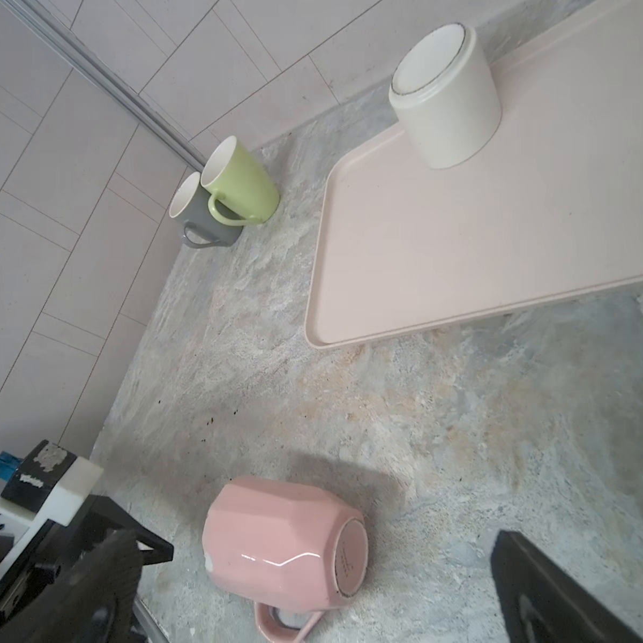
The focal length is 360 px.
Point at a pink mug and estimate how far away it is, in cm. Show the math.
Position in the image: (283, 537)
Edge pixels: (228, 483), (342, 607)
Apparent size = sqrt((342 - 228)^2 + (607 - 483)^2) = 168 px
Actual size ≈ 12.7 cm
Depth = focal length * actual size / apparent size = 360 * 12.7 / 168 = 27.2 cm
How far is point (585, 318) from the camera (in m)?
0.250
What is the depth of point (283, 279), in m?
0.510
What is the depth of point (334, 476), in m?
0.333
